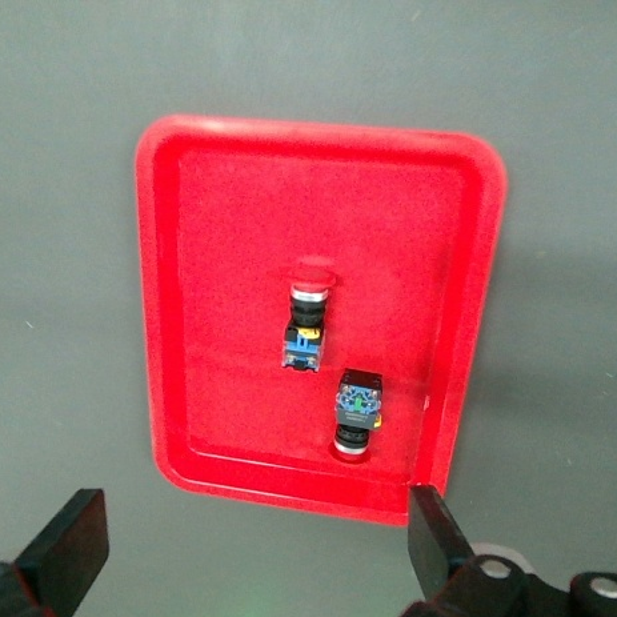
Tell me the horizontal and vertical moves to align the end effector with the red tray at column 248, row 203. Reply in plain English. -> You point straight at the red tray at column 248, row 203 after moving 0.024 m left and 0.137 m up.
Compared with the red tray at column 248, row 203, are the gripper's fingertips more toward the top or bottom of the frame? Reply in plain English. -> The gripper's fingertips are nearer the bottom of the frame than the red tray at column 248, row 203.
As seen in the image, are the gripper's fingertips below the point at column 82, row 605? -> No.
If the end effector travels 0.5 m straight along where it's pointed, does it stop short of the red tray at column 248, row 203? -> no
